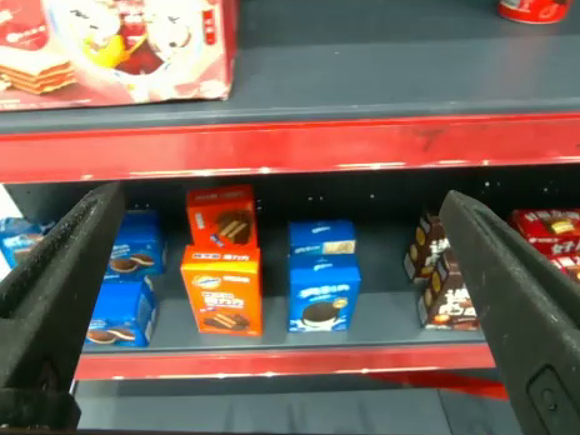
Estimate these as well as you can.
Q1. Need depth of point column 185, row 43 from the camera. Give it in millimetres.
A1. 304

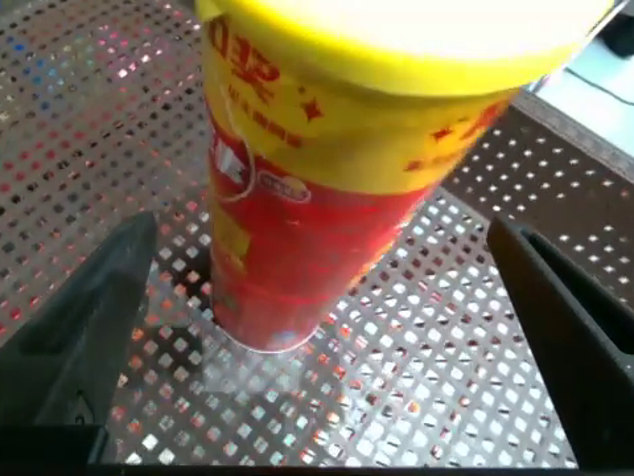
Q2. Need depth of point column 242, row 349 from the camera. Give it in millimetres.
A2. 235

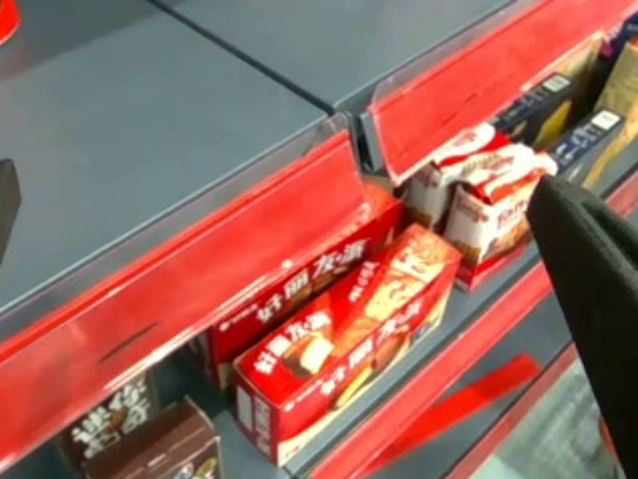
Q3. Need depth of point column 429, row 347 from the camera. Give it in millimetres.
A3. 699

